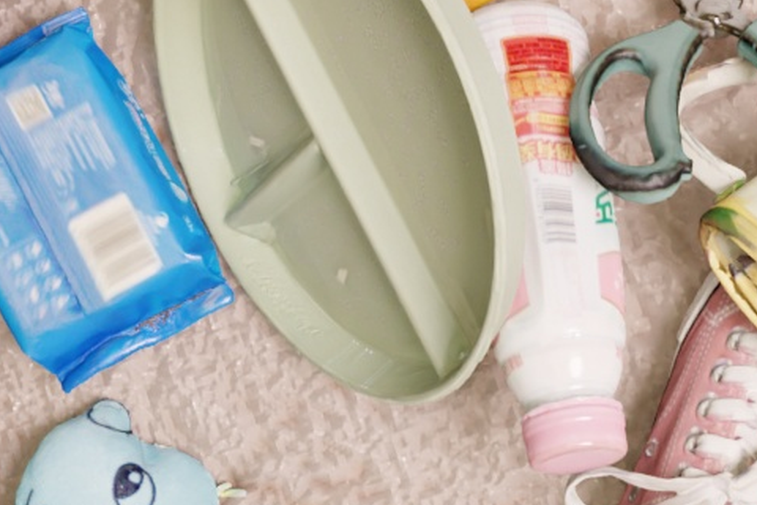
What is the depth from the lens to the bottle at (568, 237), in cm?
60.5
